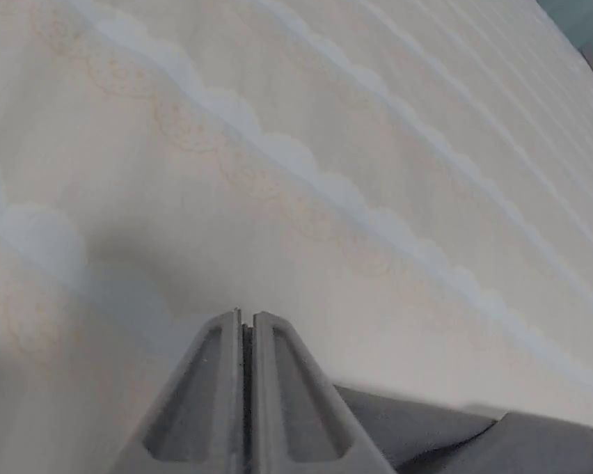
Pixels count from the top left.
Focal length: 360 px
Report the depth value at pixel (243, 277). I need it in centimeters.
It's about 11.8 centimeters away.

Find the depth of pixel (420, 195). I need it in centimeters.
I'd say 18.3 centimeters.

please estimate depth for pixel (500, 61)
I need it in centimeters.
Depth: 34.2 centimeters.

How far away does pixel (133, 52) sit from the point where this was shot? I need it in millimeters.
Roughly 110 millimeters from the viewpoint.

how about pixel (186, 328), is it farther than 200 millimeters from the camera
No.

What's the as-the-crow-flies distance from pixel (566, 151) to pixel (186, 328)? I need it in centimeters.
It comes to 47.6 centimeters.

